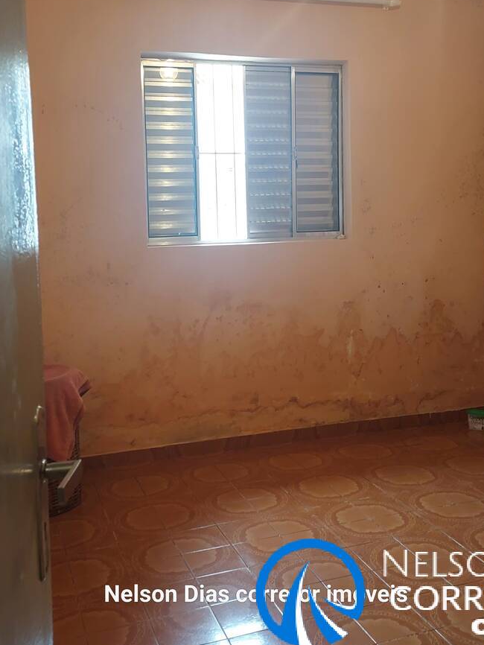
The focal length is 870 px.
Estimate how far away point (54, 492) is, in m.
1.027
